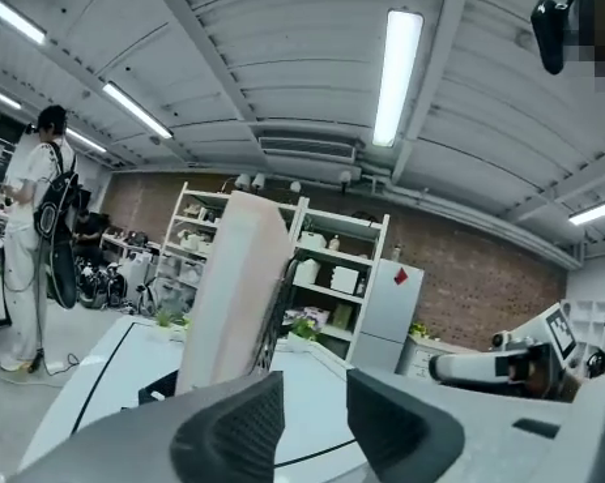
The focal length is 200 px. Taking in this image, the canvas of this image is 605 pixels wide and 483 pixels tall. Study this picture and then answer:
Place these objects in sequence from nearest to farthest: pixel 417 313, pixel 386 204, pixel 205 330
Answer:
pixel 205 330 → pixel 417 313 → pixel 386 204

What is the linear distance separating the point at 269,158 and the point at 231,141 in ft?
3.065

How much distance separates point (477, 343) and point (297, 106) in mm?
4203

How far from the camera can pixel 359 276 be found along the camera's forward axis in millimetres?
2345

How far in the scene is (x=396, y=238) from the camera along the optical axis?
278.2 centimetres

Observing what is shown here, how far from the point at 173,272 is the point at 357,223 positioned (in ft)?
8.362

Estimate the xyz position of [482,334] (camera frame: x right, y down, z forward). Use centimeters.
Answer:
(281.8, 134.6, 216.2)

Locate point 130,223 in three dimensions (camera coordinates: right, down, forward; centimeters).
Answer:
(-425.8, -58.8, 410.6)

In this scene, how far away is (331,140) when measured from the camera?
8.318ft

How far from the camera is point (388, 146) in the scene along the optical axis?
187.6 cm

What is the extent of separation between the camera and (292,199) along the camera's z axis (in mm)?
3295

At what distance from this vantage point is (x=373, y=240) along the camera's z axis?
2.715 metres

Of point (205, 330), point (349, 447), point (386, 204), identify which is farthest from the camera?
point (386, 204)

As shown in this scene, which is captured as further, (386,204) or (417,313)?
(386,204)

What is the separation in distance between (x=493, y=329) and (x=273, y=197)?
4.235m

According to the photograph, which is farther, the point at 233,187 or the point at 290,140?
the point at 233,187

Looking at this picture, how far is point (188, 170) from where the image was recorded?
154.21 inches

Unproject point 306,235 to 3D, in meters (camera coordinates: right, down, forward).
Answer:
(0.046, -0.073, 2.381)

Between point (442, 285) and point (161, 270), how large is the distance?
13.744 feet

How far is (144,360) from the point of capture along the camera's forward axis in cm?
33.6

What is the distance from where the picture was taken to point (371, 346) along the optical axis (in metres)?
1.937

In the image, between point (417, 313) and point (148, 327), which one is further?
point (417, 313)

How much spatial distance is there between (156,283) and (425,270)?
403.9cm
